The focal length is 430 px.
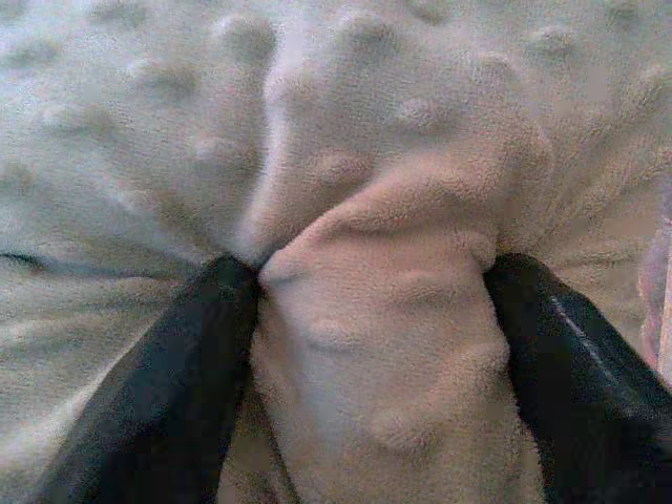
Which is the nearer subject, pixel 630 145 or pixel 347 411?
pixel 347 411

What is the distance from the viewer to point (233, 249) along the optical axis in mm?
88

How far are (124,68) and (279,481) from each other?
83 mm

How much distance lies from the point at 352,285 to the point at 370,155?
0.024 m

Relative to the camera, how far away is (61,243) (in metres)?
0.084

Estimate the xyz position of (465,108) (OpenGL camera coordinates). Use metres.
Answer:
(0.023, 0.026, -0.077)

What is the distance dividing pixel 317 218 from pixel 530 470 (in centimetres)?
6.0

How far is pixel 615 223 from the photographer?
0.328 feet

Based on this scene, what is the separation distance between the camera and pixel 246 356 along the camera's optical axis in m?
0.083

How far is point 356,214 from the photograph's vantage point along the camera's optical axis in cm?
7.7

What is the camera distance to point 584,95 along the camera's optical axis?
86 mm

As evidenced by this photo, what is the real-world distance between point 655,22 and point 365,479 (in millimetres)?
105

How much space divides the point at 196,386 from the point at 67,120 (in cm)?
5.4

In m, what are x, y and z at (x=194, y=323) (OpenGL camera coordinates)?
(-0.024, -0.012, -0.070)

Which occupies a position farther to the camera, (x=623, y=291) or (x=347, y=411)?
(x=623, y=291)

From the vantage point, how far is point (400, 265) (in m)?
0.077

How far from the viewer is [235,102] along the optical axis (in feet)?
0.256

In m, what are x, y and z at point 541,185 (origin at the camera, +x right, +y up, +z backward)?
(0.041, 0.014, -0.086)

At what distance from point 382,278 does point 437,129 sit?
0.029 meters

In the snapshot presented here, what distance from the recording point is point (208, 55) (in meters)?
0.079

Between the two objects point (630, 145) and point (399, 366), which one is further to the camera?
point (630, 145)
